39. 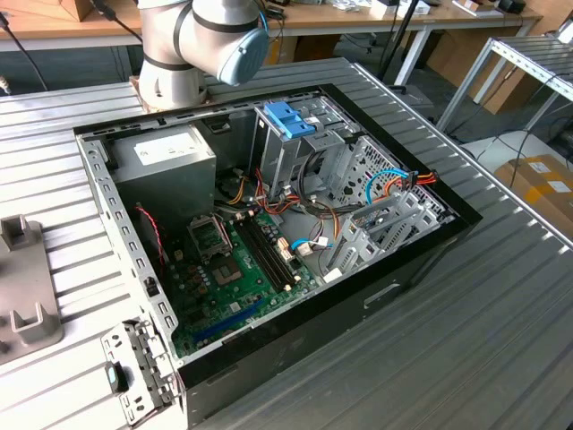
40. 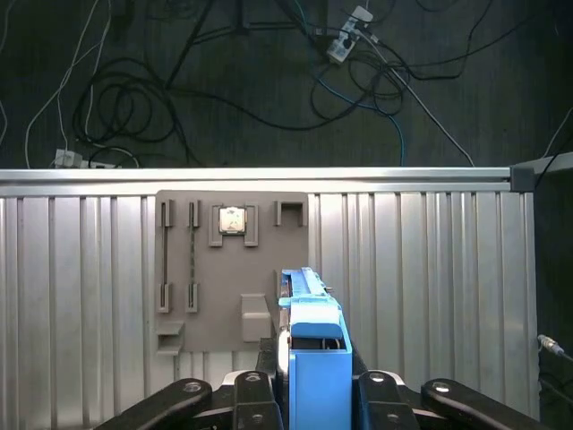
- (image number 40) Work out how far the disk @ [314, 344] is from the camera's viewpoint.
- Roughly 0.121 m
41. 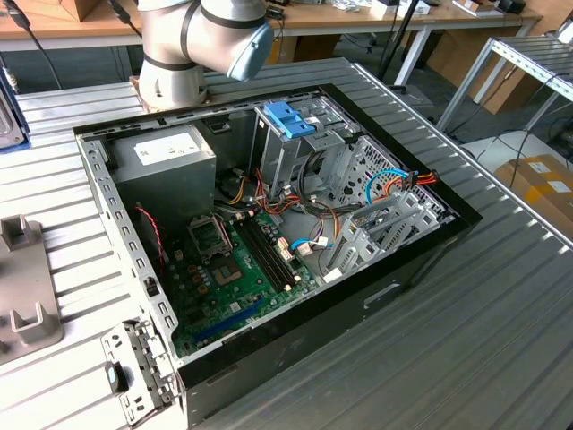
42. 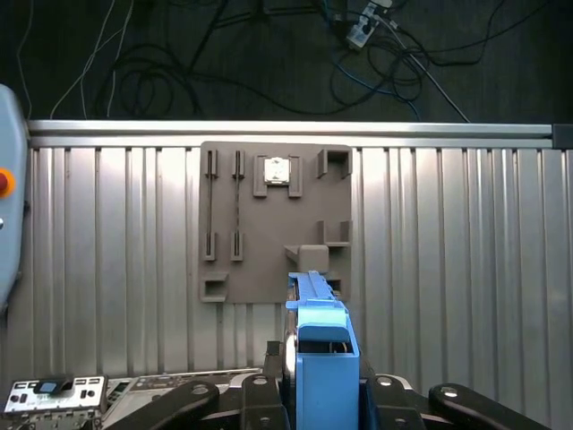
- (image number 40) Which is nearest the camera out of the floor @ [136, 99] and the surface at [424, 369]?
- The surface at [424, 369]
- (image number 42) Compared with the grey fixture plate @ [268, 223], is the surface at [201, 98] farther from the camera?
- Yes
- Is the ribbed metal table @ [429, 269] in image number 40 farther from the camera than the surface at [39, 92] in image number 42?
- No
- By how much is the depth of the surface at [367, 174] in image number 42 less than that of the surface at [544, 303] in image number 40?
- 0.893 m
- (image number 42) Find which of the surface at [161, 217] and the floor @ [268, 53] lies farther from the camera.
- The floor @ [268, 53]
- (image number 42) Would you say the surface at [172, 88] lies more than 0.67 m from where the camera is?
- Yes
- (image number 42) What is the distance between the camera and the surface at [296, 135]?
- Roughly 0.492 m
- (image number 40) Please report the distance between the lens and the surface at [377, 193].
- Roughly 0.506 m
